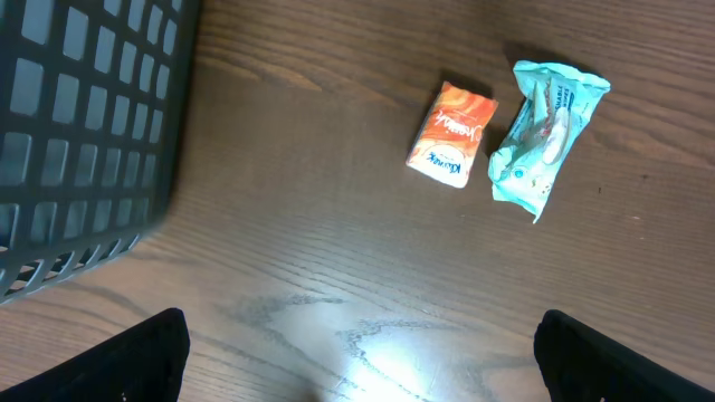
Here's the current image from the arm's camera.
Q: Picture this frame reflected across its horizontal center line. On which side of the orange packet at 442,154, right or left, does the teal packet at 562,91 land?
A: right
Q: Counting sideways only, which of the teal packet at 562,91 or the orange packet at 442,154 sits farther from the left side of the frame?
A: the teal packet
